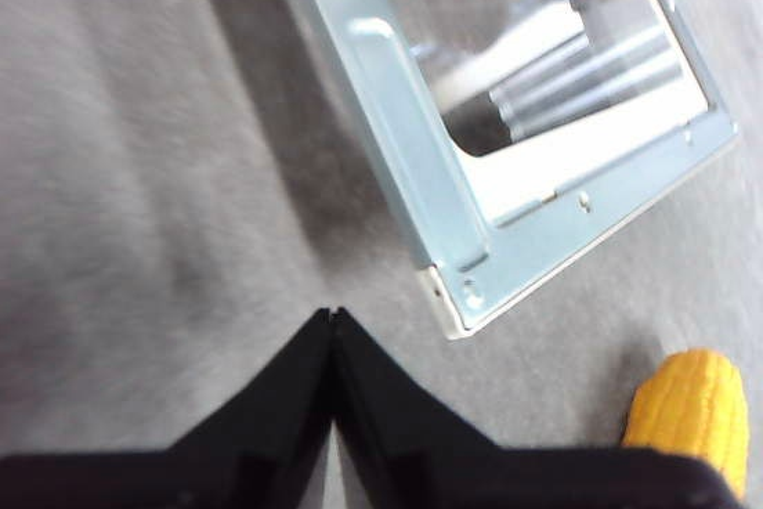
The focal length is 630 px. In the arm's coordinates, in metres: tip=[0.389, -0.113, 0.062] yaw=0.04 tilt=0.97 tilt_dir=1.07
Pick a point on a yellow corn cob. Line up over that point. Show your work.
Yellow corn cob: pixel (690, 408)
Where the gripper would land: (214, 387)
Error right in the picture ≈ 0.199 m
Error up in the picture ≈ 0.005 m, ignoring height (the point only appears below the landing spot because of the viewpoint)
Picture right, in the arm's axes = (cos(yaw), sin(yaw)) = (cos(0.04), sin(0.04)) = (0.999, 0.040)
Picture up, in the arm's axes = (-sin(yaw), cos(yaw)) = (-0.040, 0.999)
Move = error right · picture right + error up · picture up = 0.199 · (0.999, 0.040) + 0.005 · (-0.040, 0.999) = (0.199, 0.013) m
Goal = tip + move = (0.389, -0.113) + (0.199, 0.013) = (0.588, -0.100) m
Distance to move = √(0.199² + 0.013²) = 0.199 m
Lined up before the move (within 0.02 m)? 0.199 ≥ 0.02, so no
